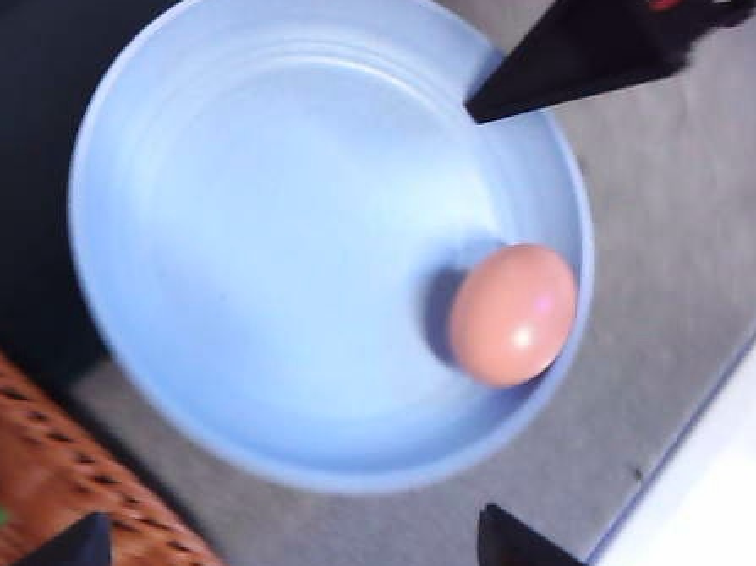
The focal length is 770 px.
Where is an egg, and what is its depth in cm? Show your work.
Pixel: (514, 303)
Endpoints: (472, 376), (554, 252)
Apparent size = √((554 − 472)² + (376 − 252)²) = 149 px
Physical size ≈ 5.7 cm
Depth = focal length × physical size ÷ apparent size = 770 × 5.7 ÷ 149 = 29.5 cm
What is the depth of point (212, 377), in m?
0.298
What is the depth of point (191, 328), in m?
0.301
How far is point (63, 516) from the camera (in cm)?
28.7
